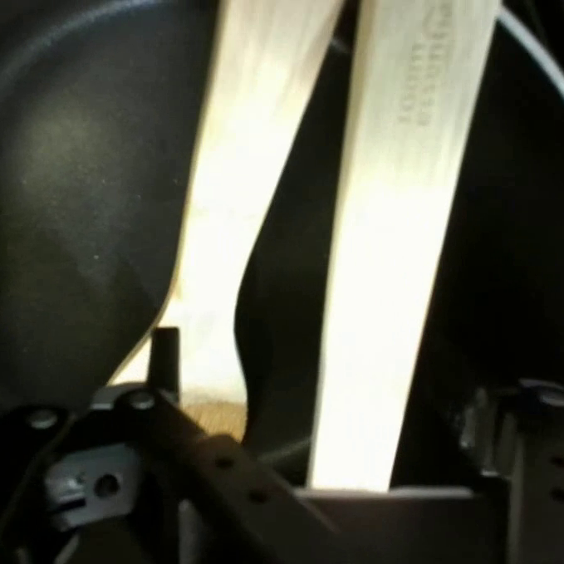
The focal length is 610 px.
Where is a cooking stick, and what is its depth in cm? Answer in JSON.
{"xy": [392, 250], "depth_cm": 12.9}
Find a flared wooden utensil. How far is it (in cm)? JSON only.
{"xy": [237, 166], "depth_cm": 14.4}
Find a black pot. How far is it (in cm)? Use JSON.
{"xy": [62, 208], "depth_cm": 22.6}
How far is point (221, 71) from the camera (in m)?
0.131
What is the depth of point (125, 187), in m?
0.225
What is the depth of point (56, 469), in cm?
10.4
